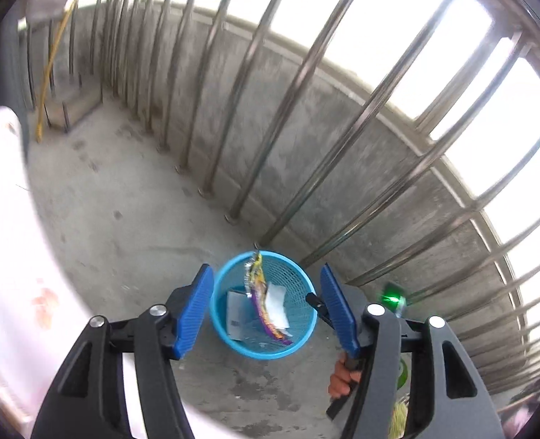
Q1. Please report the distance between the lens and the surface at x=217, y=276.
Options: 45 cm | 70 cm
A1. 45 cm

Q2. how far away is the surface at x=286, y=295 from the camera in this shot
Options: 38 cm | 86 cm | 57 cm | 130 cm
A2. 57 cm

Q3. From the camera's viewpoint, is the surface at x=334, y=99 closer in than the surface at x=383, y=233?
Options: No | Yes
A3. Yes

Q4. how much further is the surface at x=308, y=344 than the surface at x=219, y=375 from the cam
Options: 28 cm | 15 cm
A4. 15 cm

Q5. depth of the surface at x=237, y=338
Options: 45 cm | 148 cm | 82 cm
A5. 45 cm

